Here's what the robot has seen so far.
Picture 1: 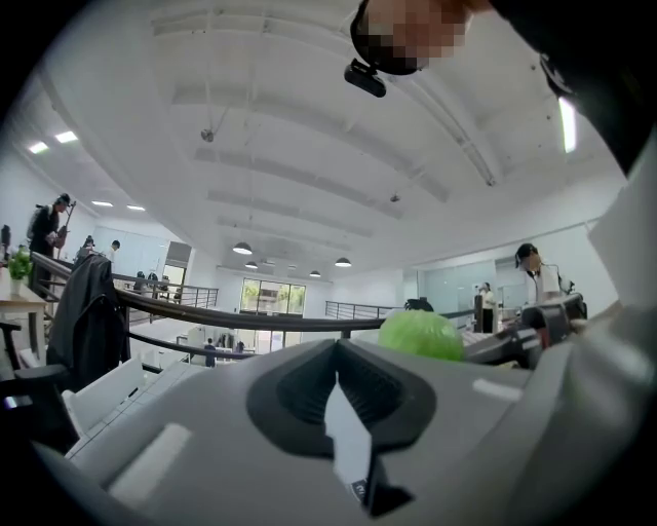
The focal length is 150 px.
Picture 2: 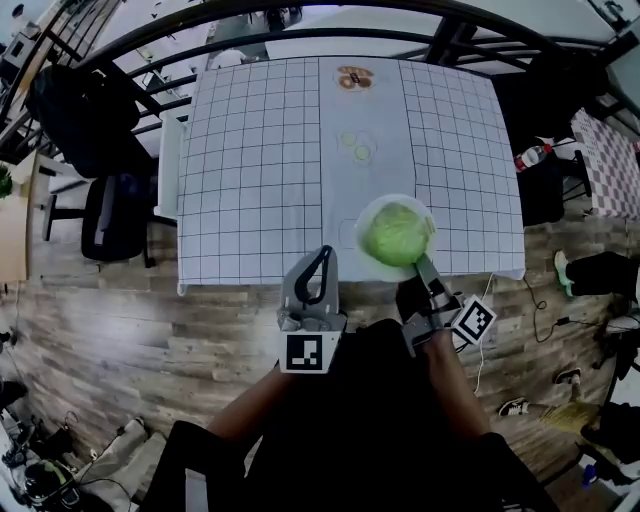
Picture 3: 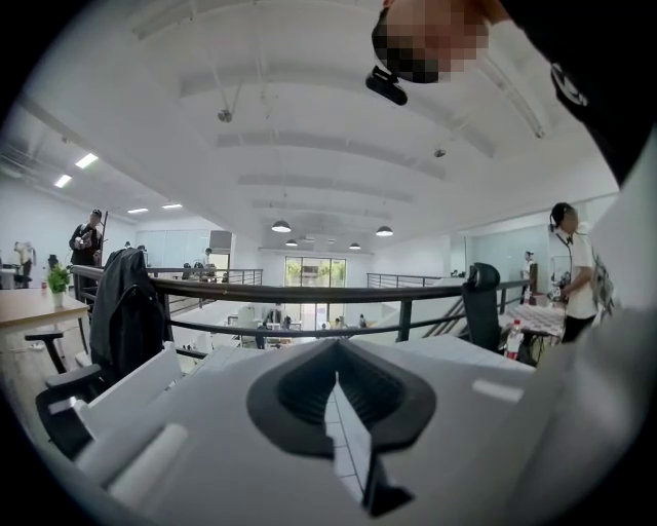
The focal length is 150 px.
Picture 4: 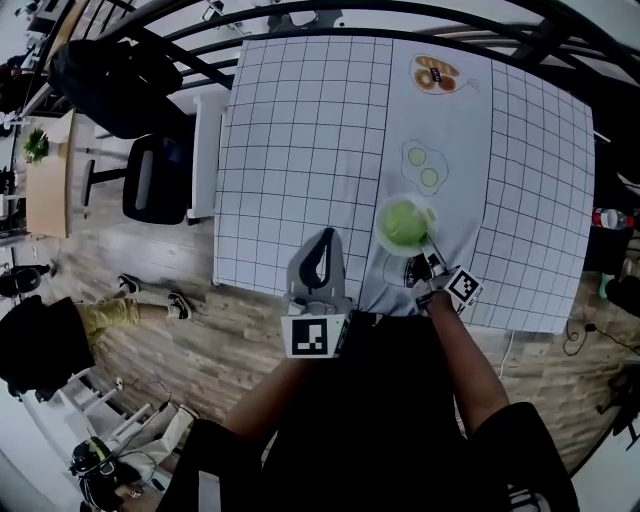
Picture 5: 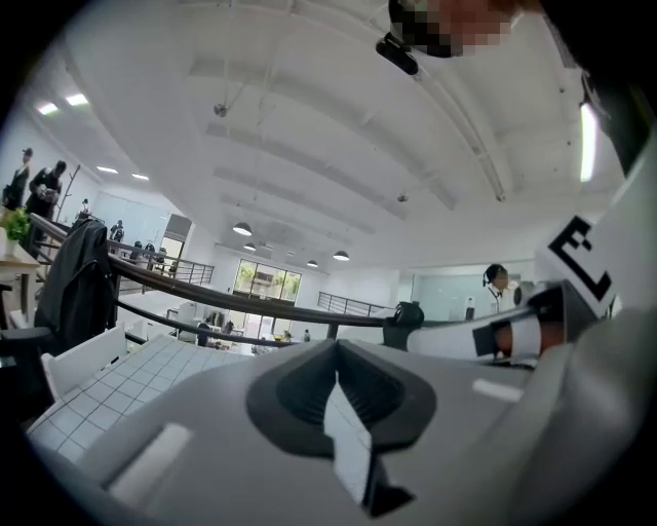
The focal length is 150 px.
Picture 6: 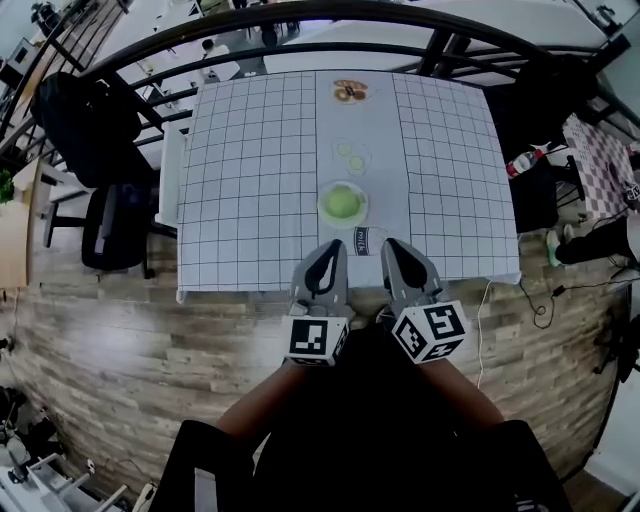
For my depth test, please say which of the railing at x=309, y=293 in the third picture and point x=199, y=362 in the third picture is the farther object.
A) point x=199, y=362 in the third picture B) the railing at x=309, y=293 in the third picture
B
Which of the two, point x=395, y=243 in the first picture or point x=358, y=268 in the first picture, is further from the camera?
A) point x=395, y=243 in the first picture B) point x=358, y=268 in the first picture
B
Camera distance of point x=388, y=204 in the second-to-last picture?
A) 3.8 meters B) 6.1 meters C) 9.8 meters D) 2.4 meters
A
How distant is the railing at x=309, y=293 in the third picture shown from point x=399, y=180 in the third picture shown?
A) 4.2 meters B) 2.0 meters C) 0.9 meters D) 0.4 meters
A
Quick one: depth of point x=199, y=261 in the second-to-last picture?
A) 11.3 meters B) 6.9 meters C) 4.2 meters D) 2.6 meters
C
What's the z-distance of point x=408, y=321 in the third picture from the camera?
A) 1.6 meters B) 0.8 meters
B
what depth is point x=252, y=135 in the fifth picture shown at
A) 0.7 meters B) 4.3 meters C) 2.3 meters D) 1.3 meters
C
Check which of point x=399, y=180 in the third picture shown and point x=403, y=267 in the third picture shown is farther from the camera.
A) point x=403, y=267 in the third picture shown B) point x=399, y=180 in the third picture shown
A
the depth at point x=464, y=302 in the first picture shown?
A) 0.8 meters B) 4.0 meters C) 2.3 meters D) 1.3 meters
B
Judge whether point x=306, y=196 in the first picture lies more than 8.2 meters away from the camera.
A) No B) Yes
A
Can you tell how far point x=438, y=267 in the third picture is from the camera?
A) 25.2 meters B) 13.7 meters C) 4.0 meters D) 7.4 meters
C
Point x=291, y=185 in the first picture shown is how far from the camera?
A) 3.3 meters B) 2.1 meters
A
